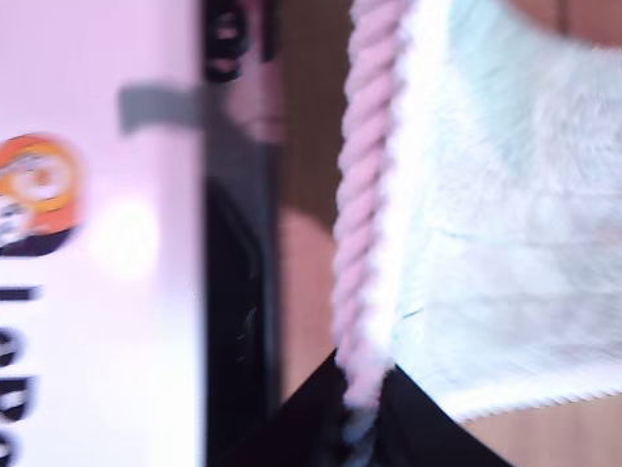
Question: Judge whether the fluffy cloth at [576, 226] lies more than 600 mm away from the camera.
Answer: No.

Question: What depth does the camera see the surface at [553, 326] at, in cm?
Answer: 24.9 cm.

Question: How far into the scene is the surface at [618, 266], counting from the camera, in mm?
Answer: 257 mm.

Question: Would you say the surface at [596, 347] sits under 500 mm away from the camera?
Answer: Yes.

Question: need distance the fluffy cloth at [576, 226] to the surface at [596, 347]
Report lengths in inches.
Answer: 2.1 in.

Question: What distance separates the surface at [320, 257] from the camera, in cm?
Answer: 24.2 cm.

